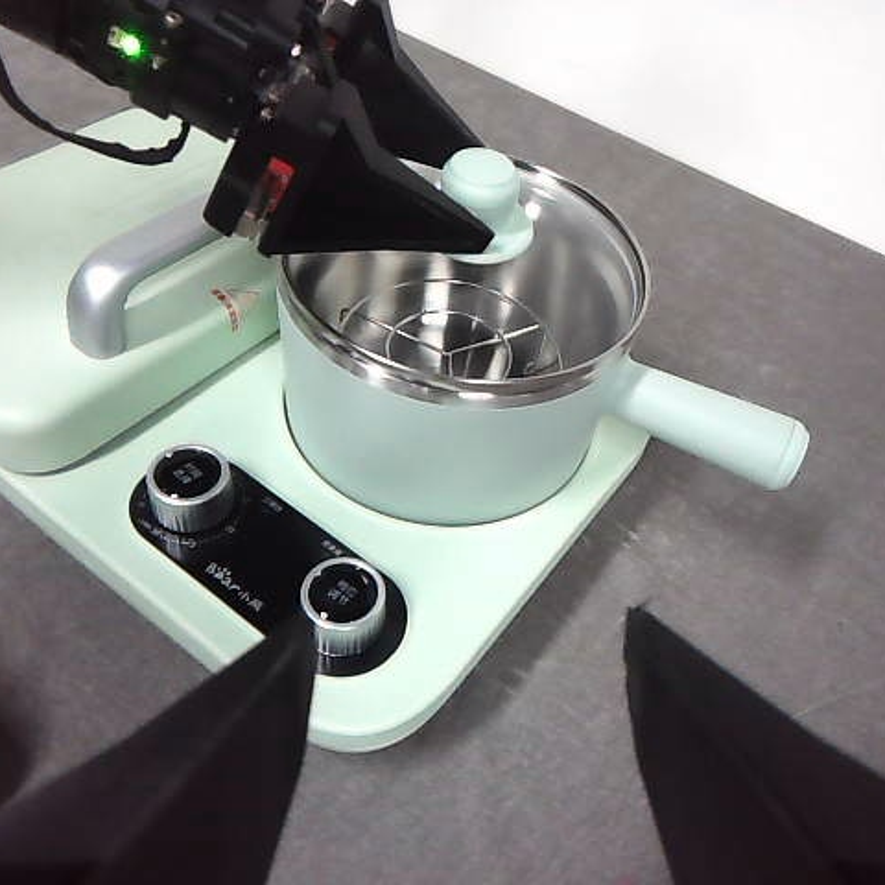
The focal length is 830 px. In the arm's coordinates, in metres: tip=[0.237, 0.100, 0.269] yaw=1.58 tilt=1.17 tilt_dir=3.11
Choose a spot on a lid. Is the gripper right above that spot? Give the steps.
Lid: at (572, 233)
Spot straight below the gripper: below the image
Gap right in the image ≈ 0.054 m
Gap up in the image ≈ 0.268 m
Image right, in the arm's axes = (cos(yaw), sin(yaw)) = (cos(1.58), sin(1.58)) = (-0.009, 1.000)
Image up, in the arm's axes = (-sin(yaw), cos(yaw)) = (-1.000, -0.009)
Move = gap right × image right + gap up × image up = 0.054 × (-0.009, 1.000) + 0.268 × (-1.000, -0.009) = (-0.268, 0.052) m
New position = tip + move = (0.237, 0.100) + (-0.268, 0.052) = (-0.031, 0.152) m
Length of the move = √((-0.268)² + 0.052²) = 0.273 m
Lined up (within 0.02 m)? 0.273 ≥ 0.02, so no
